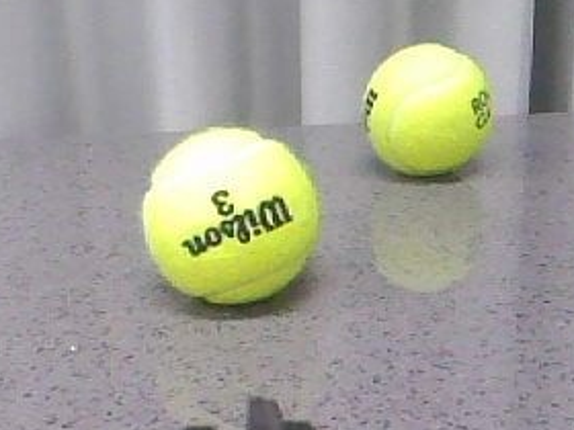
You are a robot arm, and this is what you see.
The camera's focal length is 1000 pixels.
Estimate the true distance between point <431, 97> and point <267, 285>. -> 179 millimetres
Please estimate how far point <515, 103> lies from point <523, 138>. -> 62 millimetres
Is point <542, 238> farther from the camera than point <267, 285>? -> Yes
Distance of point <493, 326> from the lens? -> 369 millimetres
